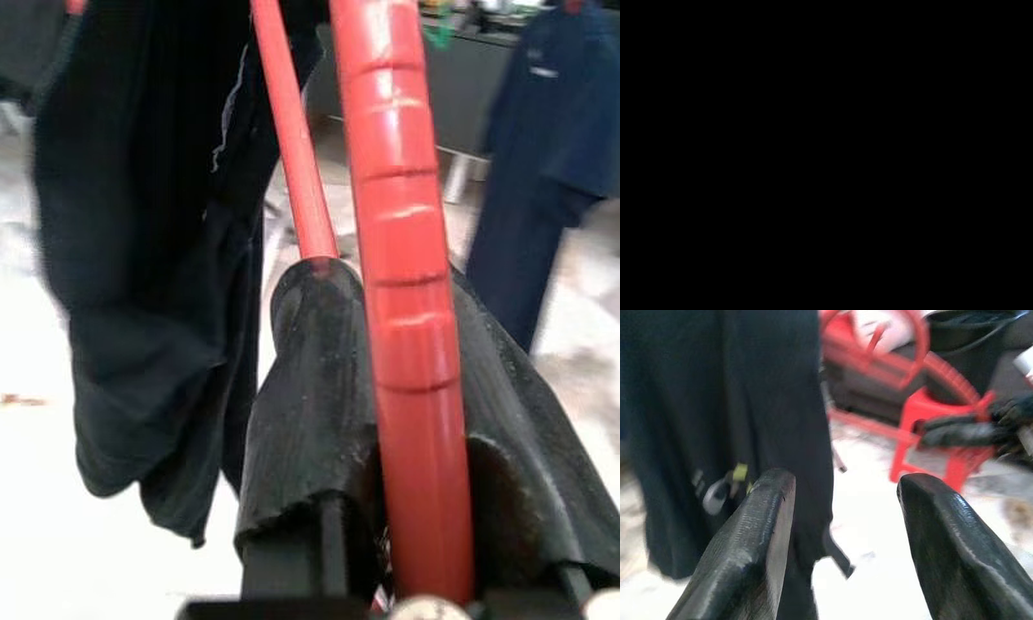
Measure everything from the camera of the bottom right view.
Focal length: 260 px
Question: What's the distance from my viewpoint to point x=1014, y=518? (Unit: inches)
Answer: Approximately 40.4 in.

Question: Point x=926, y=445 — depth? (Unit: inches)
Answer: The camera is 12.1 in from point x=926, y=445.

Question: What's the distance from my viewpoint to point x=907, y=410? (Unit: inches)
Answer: The camera is 41.0 in from point x=907, y=410.

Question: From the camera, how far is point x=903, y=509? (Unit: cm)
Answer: Its depth is about 9.6 cm.

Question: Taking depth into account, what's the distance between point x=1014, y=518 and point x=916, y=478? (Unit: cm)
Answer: 119.6 cm or so.

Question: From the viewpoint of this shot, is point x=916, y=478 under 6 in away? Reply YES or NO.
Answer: YES

